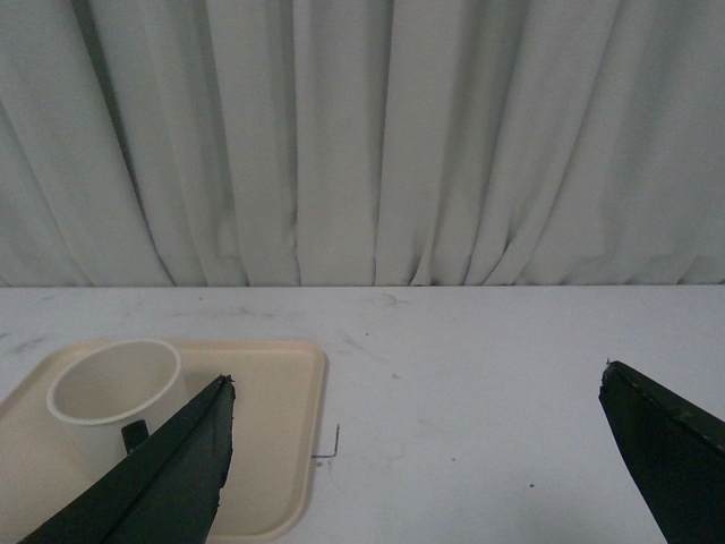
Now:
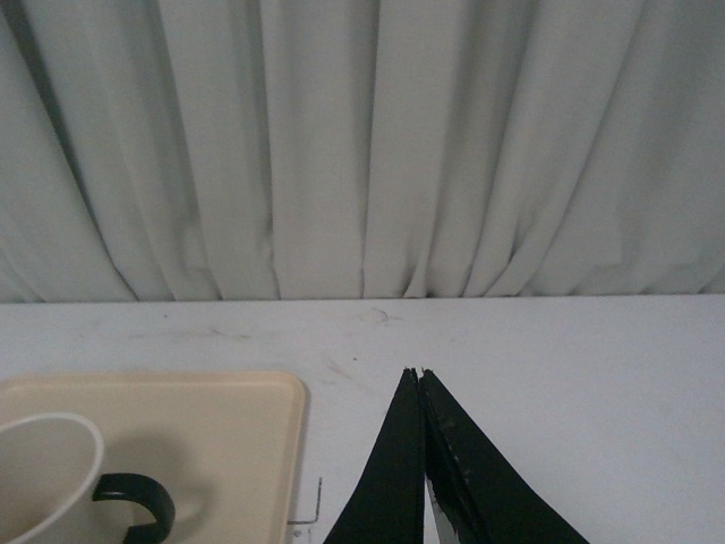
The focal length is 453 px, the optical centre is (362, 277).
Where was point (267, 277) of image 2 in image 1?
[291, 264]
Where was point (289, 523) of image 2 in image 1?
[312, 456]
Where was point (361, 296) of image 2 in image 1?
[373, 283]
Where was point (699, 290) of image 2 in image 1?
[677, 281]
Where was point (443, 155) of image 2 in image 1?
[445, 157]
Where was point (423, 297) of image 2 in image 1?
[428, 285]
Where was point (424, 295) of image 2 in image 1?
[429, 283]
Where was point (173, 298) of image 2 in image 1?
[207, 284]
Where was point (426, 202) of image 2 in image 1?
[430, 197]
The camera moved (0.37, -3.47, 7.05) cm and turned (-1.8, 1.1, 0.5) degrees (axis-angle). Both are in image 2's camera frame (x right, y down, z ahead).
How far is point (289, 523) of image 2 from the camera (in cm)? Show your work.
Same point in image 1: (312, 456)
Lens distortion: small
Corrected for the turn = (312, 456) rotated by (1.8, -1.1, -0.5) degrees = (305, 441)
Shift in y = 441 - 523 = -82 px
Pixels from centre = 441 - 277 = 164 px
Depth = (focal length × move down - pixels from centre × move ahead) / shift = (453 × (-3.47) - 164 × 7.05) / (-82) = (-1571.91 - 1156.2) / (-82) = -2728.11 / (-82) = 33.3 cm
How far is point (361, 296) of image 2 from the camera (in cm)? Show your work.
Same point in image 1: (373, 283)
Lens distortion: small
Corrected for the turn = (373, 283) rotated by (1.8, -1.1, -0.5) degrees = (364, 269)
Shift in y = 269 - 296 = -27 px
Pixels from centre = 269 - 277 = -8 px
Depth = (focal length × move down - pixels from centre × move ahead) / shift = (453 × (-3.47) - (-8) × 7.05) / (-27) = (-1571.91 - (-56.4)) / (-27) = -1515.51 / (-27) = 56.1 cm
